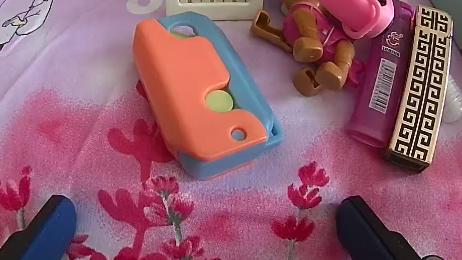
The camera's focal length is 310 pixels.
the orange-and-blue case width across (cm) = 4.0
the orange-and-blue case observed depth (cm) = 9.9
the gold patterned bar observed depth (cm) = 10.2
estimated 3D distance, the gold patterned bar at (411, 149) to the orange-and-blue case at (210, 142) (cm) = 8.1
